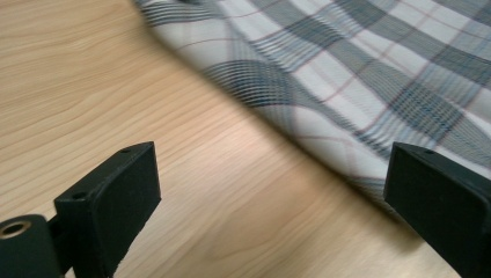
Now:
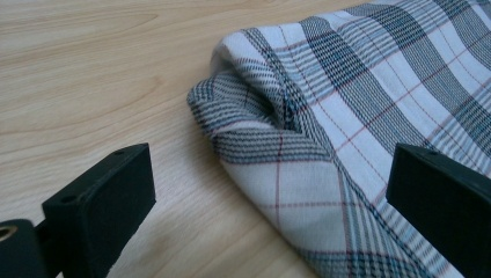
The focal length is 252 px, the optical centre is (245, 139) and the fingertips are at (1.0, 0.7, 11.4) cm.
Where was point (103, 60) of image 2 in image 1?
out of view
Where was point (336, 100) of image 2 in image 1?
out of view
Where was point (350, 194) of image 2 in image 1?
[234, 35]
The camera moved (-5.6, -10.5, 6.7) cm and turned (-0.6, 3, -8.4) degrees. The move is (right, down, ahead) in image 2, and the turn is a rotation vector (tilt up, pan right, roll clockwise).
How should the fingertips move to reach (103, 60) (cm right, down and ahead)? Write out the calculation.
Same point in image 1: out of view, so can't triangulate
Depth by eye ≈ 15.4 cm
Right of the camera = (x − centre x) × depth / focal length = (103 − 245) × 15.4 / 252 = -8.7 cm
Down from the camera = (y − centre y) × depth / focal length = (60 − 139) × 15.4 / 252 = -4.8 cm
Offset = (right, down, depth) − fingertips = (-8.7, -4.8, 15.4) − (1.0, 0.7, 11.4) = (-9.7, -5.5, 4.0) cm
Would closing now pinch that exact spot? no
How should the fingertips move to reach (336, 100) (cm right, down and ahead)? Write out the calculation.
Same point in image 1: out of view, so can't triangulate
Depth by eye ≈ 15.1 cm
Right of the camera = (x − centre x) × depth / focal length = (336 − 245) × 15.1 / 252 = 5.5 cm
Down from the camera = (y − centre y) × depth / focal length = (100 − 139) × 15.1 / 252 = -2.3 cm
Offset = (right, down, depth) − fingertips = (5.5, -2.3, 15.1) − (1.0, 0.7, 11.4) = (4.5, -3.0, 3.7) cm
Would closing now pinch that exact spot? no
